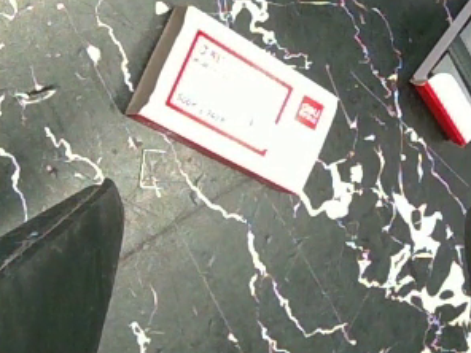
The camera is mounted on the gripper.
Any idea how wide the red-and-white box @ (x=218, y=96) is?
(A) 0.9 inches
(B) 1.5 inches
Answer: (B)
